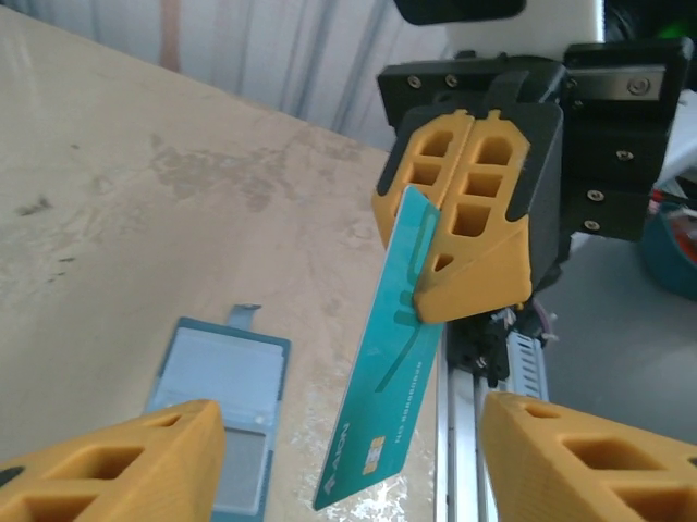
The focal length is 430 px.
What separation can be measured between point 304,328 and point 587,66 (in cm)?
33.6

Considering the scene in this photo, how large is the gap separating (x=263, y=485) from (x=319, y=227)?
0.952 feet

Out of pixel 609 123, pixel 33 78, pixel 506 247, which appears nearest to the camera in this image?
pixel 506 247

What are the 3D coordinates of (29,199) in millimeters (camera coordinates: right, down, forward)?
(-312, -58, 417)

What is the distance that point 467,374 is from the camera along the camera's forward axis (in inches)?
17.66

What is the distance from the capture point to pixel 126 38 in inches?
26.60

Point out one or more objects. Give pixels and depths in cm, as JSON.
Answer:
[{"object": "teal card", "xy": [376, 419], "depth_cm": 12.2}]

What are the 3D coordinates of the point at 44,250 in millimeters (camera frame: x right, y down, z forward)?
(-277, -7, 388)

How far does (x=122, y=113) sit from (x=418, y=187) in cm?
52.9

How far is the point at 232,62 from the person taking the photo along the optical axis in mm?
677

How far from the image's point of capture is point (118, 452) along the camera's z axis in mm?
72

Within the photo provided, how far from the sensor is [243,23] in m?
0.631

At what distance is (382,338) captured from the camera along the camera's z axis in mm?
117

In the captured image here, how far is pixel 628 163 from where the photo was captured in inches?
5.69

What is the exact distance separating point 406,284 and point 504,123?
0.059m

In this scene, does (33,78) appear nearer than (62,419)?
No

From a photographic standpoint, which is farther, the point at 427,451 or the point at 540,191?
the point at 427,451

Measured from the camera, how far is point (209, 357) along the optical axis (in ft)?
1.202
